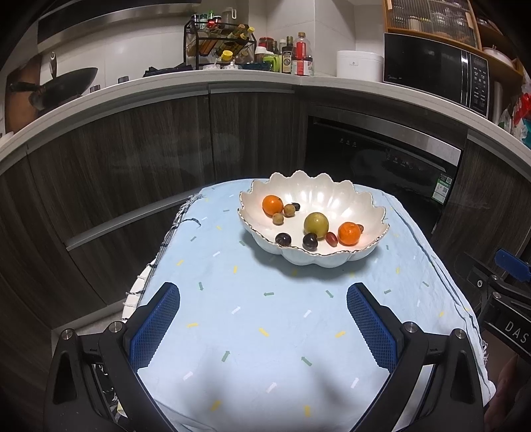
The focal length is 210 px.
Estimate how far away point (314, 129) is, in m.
0.72
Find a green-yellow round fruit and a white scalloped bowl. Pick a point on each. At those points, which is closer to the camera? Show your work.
Green-yellow round fruit: at (316, 222), depth: about 35.7 cm
White scalloped bowl: at (341, 204), depth: about 44.0 cm
Compare the depths: 35.7 < 44.0
Closer: green-yellow round fruit
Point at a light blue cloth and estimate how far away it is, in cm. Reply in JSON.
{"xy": [227, 366], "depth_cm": 19.6}
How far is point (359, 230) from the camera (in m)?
0.35
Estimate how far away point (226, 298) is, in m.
0.28
